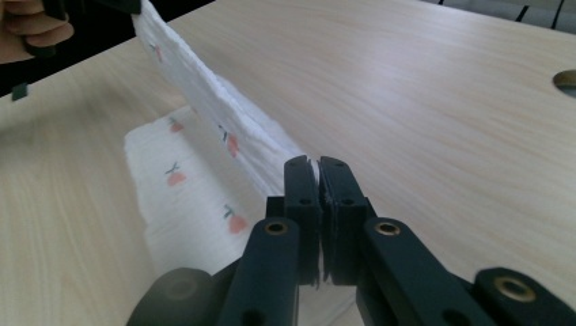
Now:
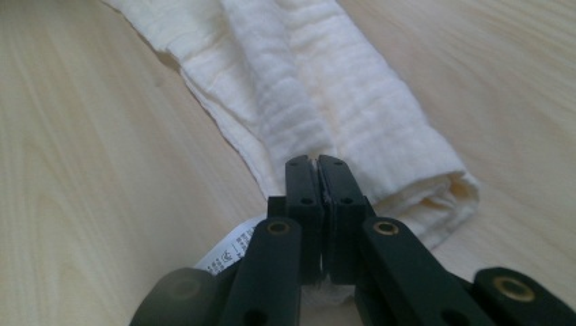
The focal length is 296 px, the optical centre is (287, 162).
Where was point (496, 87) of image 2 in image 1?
hidden
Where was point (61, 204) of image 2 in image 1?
out of view
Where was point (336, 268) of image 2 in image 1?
on the gripper
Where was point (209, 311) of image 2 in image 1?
on the gripper
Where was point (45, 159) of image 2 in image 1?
[75, 295]
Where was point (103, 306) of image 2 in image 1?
out of view
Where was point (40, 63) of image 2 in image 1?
[75, 212]
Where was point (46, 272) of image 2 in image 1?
out of view
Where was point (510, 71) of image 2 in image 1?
hidden
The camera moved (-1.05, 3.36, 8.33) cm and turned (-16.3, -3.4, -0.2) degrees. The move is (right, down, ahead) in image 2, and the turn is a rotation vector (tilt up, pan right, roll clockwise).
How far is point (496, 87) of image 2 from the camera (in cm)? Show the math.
In image 1: hidden, so can't triangulate
Depth by eye ≈ 12.1 cm
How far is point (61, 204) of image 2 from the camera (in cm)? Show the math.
In image 1: out of view, so can't triangulate
Depth by eye ≈ 14.3 cm
